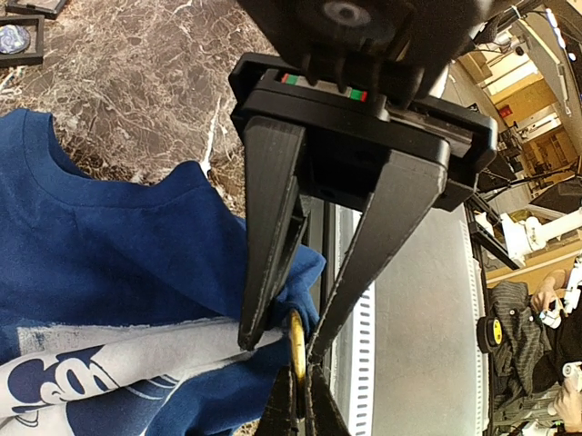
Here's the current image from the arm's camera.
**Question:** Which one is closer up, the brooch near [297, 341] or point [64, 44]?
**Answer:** The brooch near [297, 341] is nearer.

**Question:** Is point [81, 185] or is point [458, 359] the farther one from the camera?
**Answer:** It would be point [458, 359].

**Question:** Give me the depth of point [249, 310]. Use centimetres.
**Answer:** The camera is 10cm from point [249, 310].

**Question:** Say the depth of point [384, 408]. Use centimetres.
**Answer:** That's 32cm.

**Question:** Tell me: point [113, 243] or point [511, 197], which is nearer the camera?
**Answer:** Point [113, 243] is closer to the camera.

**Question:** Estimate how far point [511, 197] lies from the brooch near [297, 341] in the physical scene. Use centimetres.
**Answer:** Estimated: 509cm.

